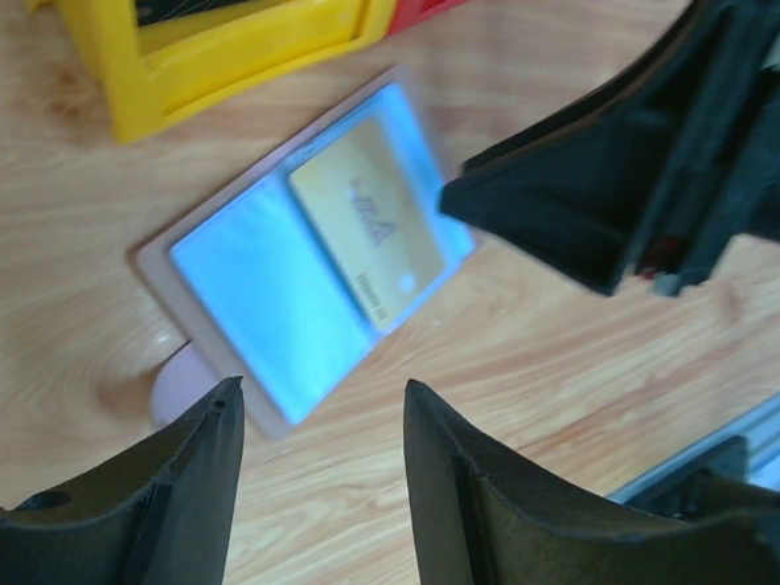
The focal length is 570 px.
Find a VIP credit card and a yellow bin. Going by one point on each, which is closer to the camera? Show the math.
VIP credit card: pixel (351, 184), depth ≈ 25.9 cm
Yellow bin: pixel (171, 66), depth ≈ 17.5 cm
Depths: 17.5 < 25.9
Closer to the camera: yellow bin
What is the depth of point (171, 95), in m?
0.183
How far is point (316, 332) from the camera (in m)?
0.255
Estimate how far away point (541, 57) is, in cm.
33.2
